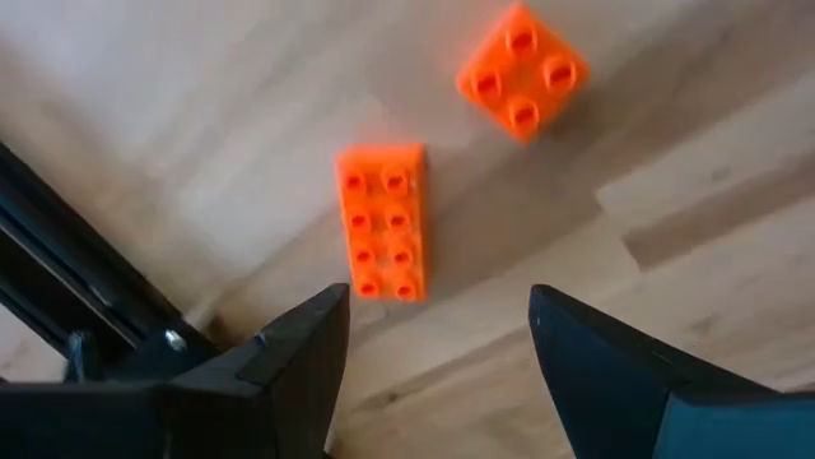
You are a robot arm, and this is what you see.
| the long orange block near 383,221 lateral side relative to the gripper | Left |
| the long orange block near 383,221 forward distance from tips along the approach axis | 63 mm |
